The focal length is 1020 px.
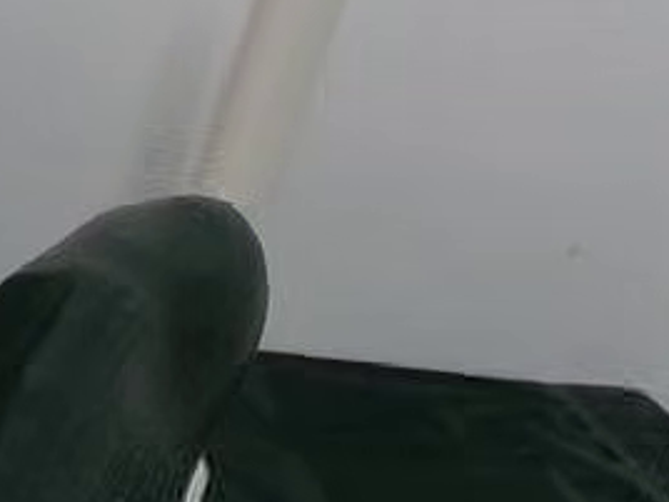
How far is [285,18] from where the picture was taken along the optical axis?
32.4cm

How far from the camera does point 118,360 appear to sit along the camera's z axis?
0.070 metres

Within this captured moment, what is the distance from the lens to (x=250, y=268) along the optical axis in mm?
98

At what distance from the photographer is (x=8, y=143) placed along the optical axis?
52.0 cm

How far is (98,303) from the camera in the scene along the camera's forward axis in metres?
0.073

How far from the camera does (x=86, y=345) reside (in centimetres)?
7.0

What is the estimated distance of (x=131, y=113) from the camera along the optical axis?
0.531 m

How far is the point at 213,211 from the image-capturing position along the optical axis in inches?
3.80
